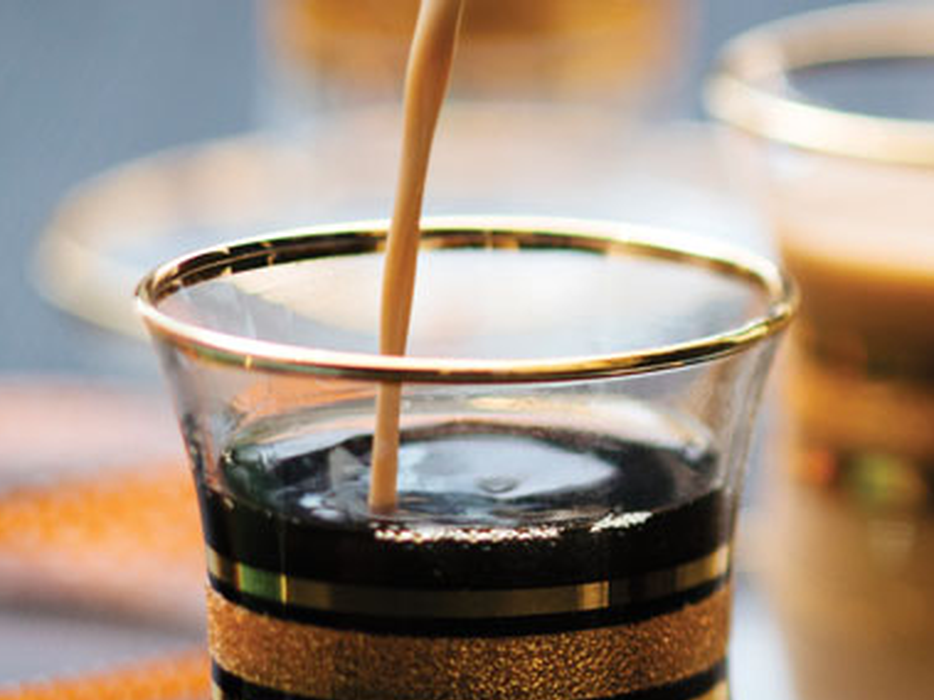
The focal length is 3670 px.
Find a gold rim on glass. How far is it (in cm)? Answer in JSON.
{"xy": [486, 242], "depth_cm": 38.3}
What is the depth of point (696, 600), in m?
0.362
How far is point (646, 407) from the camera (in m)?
0.356
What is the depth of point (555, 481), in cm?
35.5
